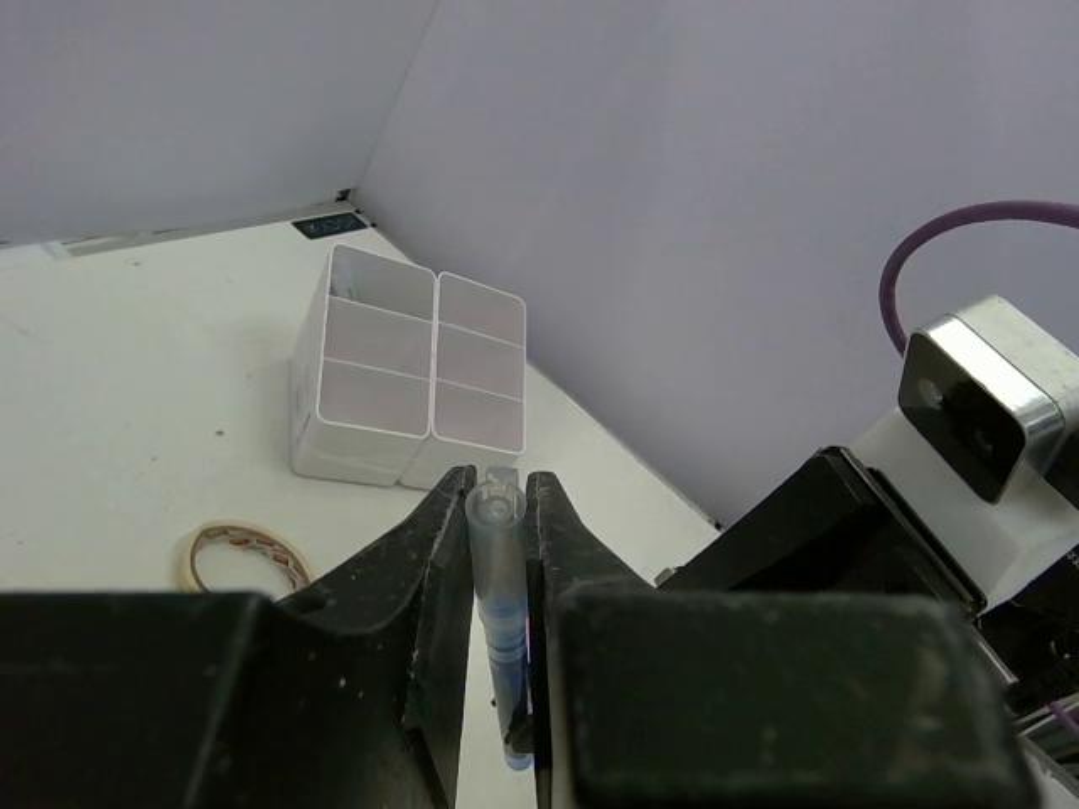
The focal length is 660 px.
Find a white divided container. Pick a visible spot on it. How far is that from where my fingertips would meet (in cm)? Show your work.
Where the fingertips would meet: at (503, 485), depth: about 14.9 cm
White divided container: at (361, 361), depth: about 56.4 cm
Forward = object depth - fingertip depth = 56.4 - 14.9 = 41.5 cm
Right of the fingertips: about -13.5 cm
Down from the fingertips: about -5.9 cm
Total distance = sqrt(forward^2 + right^2 + down^2) = sqrt(41.5^2 + (-13.5)^2 + (-5.9)^2) = 44.0 cm
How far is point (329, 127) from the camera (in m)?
0.79
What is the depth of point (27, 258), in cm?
55.8
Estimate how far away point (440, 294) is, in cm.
59.9
